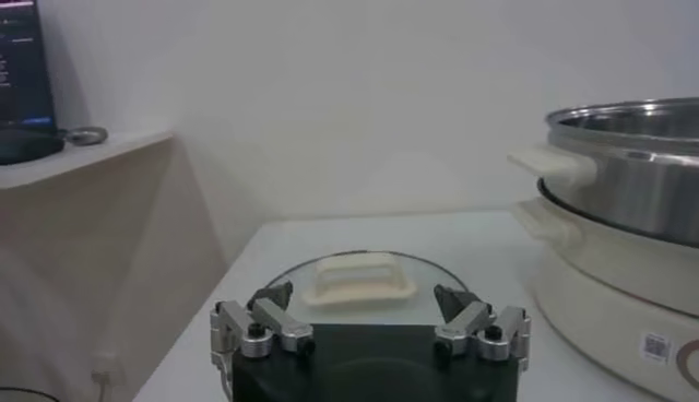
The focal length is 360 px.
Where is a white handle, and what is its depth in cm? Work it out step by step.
Pixel: (566, 167)
Opposite edges: (512, 153), (595, 177)
Apparent size = √((595 − 512)² + (177 − 153)²) = 86 px
Physical size ≈ 7.7 cm
Depth = focal length × physical size ÷ apparent size = 360 × 7.7 ÷ 86 = 32.2 cm
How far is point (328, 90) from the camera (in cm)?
67.0
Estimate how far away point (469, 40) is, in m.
0.626
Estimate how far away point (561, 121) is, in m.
0.404
